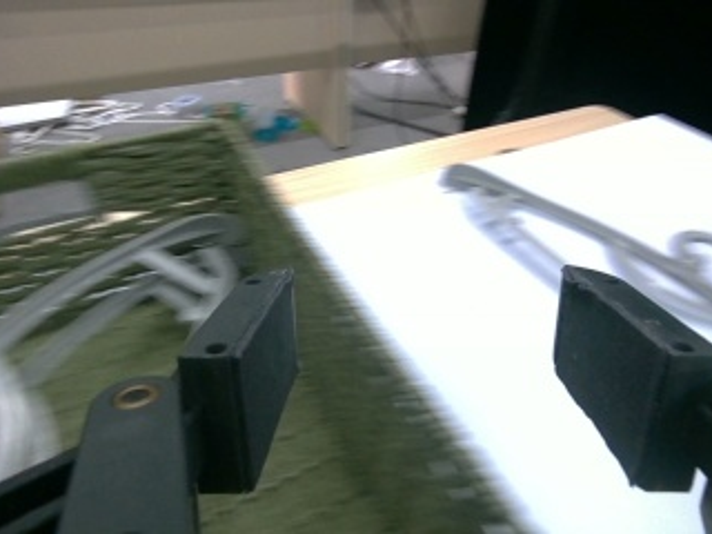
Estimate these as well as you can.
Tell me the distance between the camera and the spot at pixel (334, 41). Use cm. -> The spot at pixel (334, 41) lies at roughly 162 cm from the camera.
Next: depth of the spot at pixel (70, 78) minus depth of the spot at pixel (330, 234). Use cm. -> The camera's distance to the spot at pixel (70, 78) is greater than its distance to the spot at pixel (330, 234) by 98 cm.
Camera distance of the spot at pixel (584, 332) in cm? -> The camera is separated from the spot at pixel (584, 332) by 9 cm.
